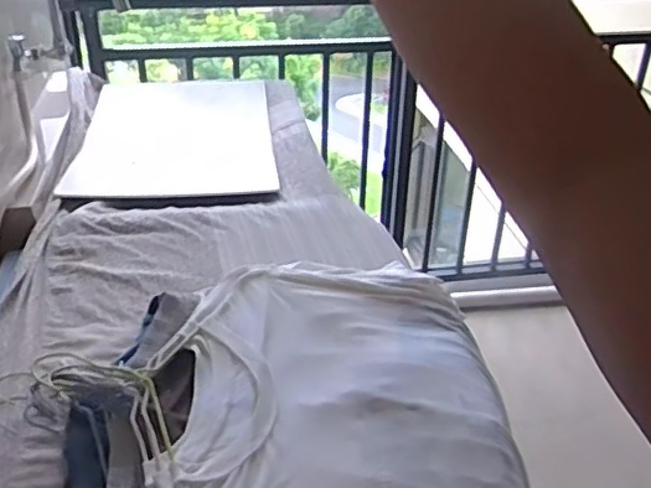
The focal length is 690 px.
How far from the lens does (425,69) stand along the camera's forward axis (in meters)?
0.313

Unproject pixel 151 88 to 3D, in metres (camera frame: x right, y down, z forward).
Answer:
(-0.419, -0.376, 1.675)

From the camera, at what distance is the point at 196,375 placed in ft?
2.524

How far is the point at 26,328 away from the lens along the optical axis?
914 mm

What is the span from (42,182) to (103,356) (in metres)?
0.468

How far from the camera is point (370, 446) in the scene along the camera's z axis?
716 mm

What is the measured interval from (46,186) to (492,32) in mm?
1068

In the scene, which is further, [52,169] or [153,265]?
[52,169]

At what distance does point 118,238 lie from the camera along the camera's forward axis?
3.586ft

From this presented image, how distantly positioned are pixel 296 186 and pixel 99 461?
654 millimetres

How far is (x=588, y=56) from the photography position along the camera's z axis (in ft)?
0.926

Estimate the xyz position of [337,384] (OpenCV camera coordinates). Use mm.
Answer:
(14, 159, 781)

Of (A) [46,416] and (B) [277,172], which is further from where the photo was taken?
(B) [277,172]

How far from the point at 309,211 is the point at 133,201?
310mm

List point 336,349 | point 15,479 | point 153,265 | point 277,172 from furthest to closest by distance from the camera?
point 277,172, point 153,265, point 336,349, point 15,479

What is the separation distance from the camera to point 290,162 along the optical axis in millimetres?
1338

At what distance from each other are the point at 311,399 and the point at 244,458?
4.18 inches

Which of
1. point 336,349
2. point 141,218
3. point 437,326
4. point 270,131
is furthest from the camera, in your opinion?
point 270,131

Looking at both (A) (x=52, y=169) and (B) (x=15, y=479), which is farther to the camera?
(A) (x=52, y=169)

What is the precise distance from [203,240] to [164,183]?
0.859 ft

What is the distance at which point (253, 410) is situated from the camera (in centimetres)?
73.5

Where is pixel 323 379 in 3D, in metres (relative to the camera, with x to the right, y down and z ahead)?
(-0.003, 0.154, 0.784)

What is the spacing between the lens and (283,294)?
2.923 feet
